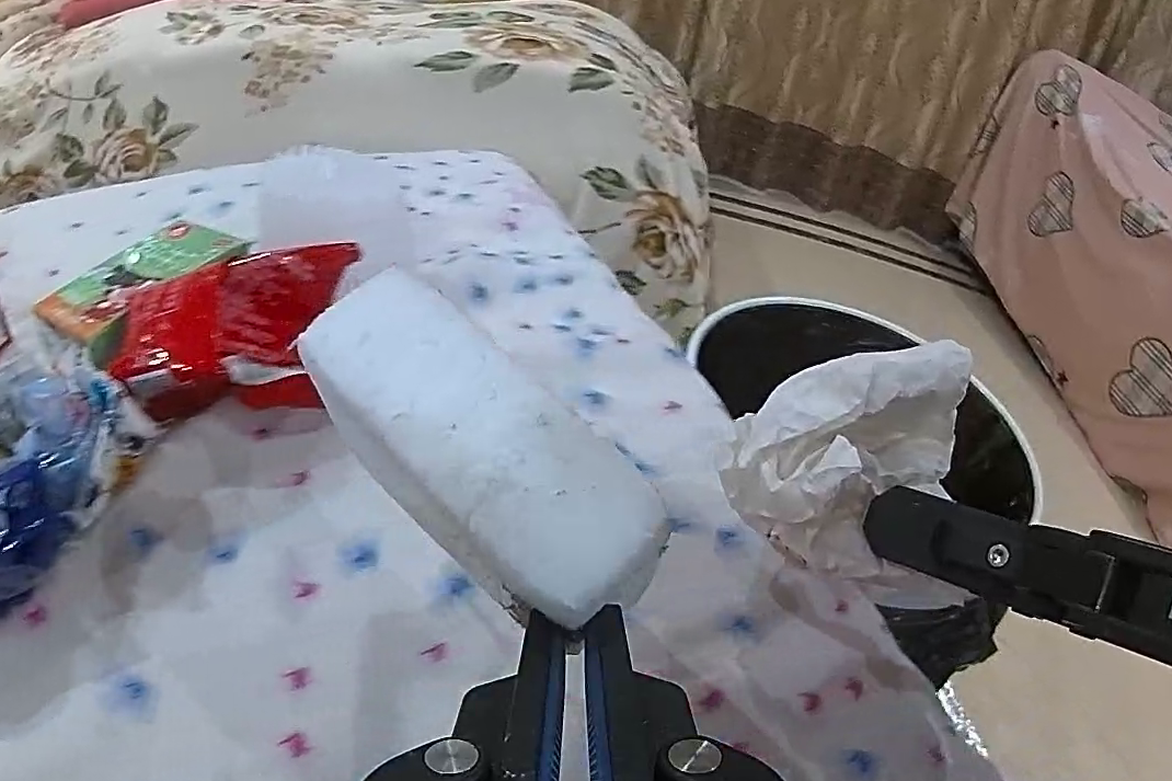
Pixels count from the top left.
If the crumpled wrapper were slid straight toward the white foam block seen at <478, 463>, would it move right or left across the image?
left
Suppose the lens faces north horizontally: is the crumpled wrapper more to the west or east of the image centre?
east
If the gripper always grabs whichever remaining object is closest to the camera, would it grab the white foam block seen at <478, 463> earlier than the red packet seen at <202, 321>?
yes
Suppose both were swapped for identical balls at the same spots. Which ball would appear tinier, the red packet seen at <202, 321> or the white foam block seen at <478, 463>?
the red packet
If columns are counted from the image's right edge, is the white foam block seen at <478, 463>'s column number minus the red packet seen at <202, 321>'s positive or negative?
negative
